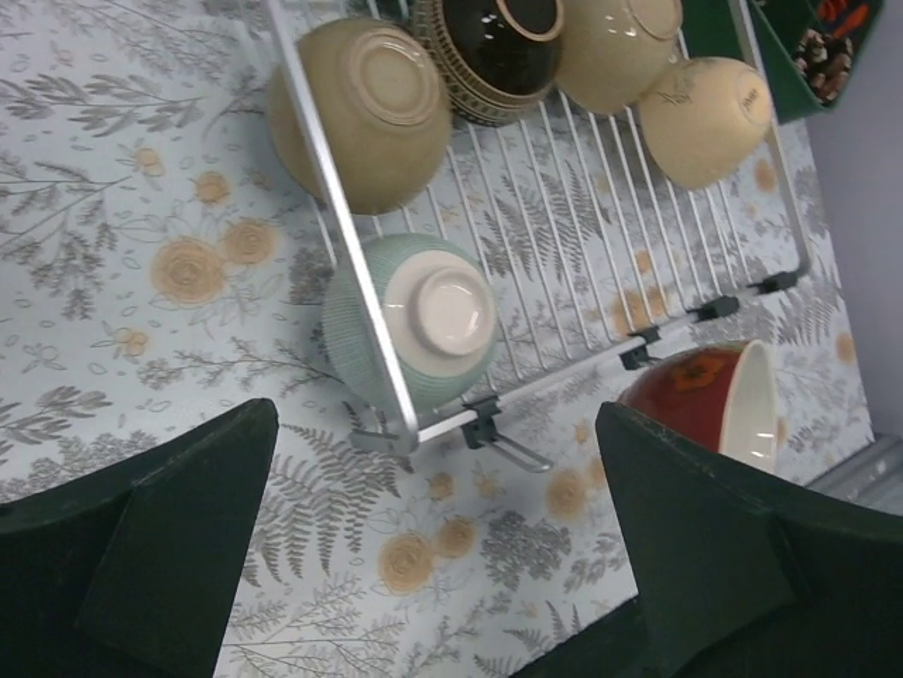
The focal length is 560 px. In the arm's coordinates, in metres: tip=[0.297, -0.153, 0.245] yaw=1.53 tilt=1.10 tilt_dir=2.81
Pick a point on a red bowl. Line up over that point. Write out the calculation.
Red bowl: pixel (713, 394)
Going straight down, the gripper lands at: (260, 417)
Gap right in the image: about 0.150 m
Gap up in the image: about 0.010 m
Image right, in the arm's axes = (cos(yaw), sin(yaw)) = (cos(1.53), sin(1.53)) = (0.041, 0.999)
Image up, in the arm's axes = (-sin(yaw), cos(yaw)) = (-0.999, 0.041)
Move = gap right * image right + gap up * image up = 0.150 * (0.041, 0.999) + 0.010 * (-0.999, 0.041) = (-0.004, 0.150) m
Target = tip + move = (0.297, -0.153) + (-0.004, 0.150) = (0.293, -0.003) m
Length of the move = sqrt((-0.004)^2 + 0.150^2) = 0.150 m
Lined up before the move (within 0.02 m)? 0.150 >= 0.02, so no
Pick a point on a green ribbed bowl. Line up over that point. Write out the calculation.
Green ribbed bowl: pixel (353, 353)
Going straight down, the gripper lands at: (260, 417)
Gap right in the image: about 0.034 m
Gap up in the image: about 0.034 m
Image right, in the arm's axes = (cos(yaw), sin(yaw)) = (cos(1.53), sin(1.53)) = (0.041, 0.999)
Image up, in the arm's axes = (-sin(yaw), cos(yaw)) = (-0.999, 0.041)
Move = gap right * image right + gap up * image up = 0.034 * (0.041, 0.999) + 0.034 * (-0.999, 0.041) = (-0.033, 0.035) m
Target = tip + move = (0.297, -0.153) + (-0.033, 0.035) = (0.264, -0.118) m
Length of the move = sqrt((-0.033)^2 + 0.035^2) = 0.048 m
Lined up before the move (within 0.02 m)? 0.048 >= 0.02, so no
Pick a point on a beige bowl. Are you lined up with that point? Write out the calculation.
Beige bowl: pixel (707, 112)
Going straight down, the gripper lands at: (260, 417)
Gap right in the image: about 0.302 m
Gap up in the image: about 0.240 m
Image right, in the arm's axes = (cos(yaw), sin(yaw)) = (cos(1.53), sin(1.53)) = (0.041, 0.999)
Image up, in the arm's axes = (-sin(yaw), cos(yaw)) = (-0.999, 0.041)
Move = gap right * image right + gap up * image up = 0.302 * (0.041, 0.999) + 0.240 * (-0.999, 0.041) = (-0.227, 0.312) m
Target = tip + move = (0.297, -0.153) + (-0.227, 0.312) = (0.070, 0.159) m
Length of the move = sqrt((-0.227)^2 + 0.312^2) = 0.386 m
Lined up (within 0.02 m)? 0.386 >= 0.02, so no
